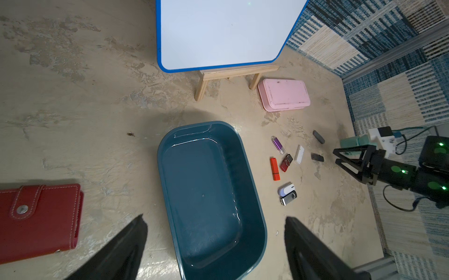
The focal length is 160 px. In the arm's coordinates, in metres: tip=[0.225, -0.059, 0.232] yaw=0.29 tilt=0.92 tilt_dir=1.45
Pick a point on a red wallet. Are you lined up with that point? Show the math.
Red wallet: pixel (39, 210)
Where the gripper would land if lowered straight down: (160, 207)
Error right in the picture ~ -0.149 m
Error up in the picture ~ 0.001 m
Picture right, in the arm's axes = (cos(yaw), sin(yaw)) = (cos(0.29), sin(0.29)) = (0.958, 0.286)
Picture up, in the arm's axes = (-sin(yaw), cos(yaw)) = (-0.286, 0.958)
Move = error right * picture right + error up * picture up = -0.149 * (0.958, 0.286) + 0.001 * (-0.286, 0.958) = (-0.143, -0.042) m
Target = tip + move = (0.225, -0.059) + (-0.143, -0.042) = (0.082, -0.101) m
Length of the move = sqrt((-0.143)**2 + (-0.042)**2) = 0.149 m
Lined up (within 0.02 m)? 0.149 >= 0.02, so no
